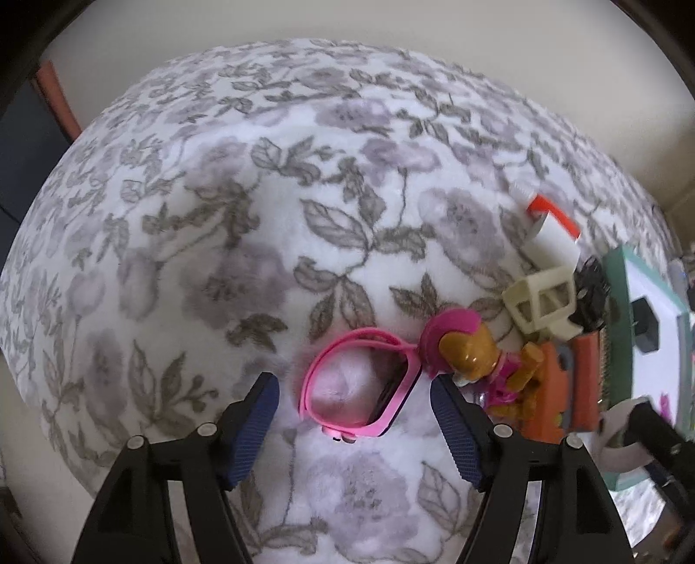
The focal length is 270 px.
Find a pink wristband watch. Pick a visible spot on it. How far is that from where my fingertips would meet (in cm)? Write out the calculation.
Where the fingertips would meet: pixel (351, 374), depth ≈ 13.1 cm
Pink wristband watch: pixel (370, 337), depth ≈ 14.4 cm
Forward = object depth - fingertip depth = 14.4 - 13.1 = 1.3 cm
Right of the fingertips ≈ 1.0 cm
Down from the fingertips ≈ -1.7 cm
Straight-line distance = sqrt(forward^2 + right^2 + down^2) = sqrt(1.3^2 + 1.0^2 + (-1.7)^2) = 2.4 cm
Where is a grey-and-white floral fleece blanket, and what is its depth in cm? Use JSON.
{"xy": [264, 200], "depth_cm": 17.1}
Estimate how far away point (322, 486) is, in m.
0.120
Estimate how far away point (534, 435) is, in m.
0.118
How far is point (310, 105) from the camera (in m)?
0.211
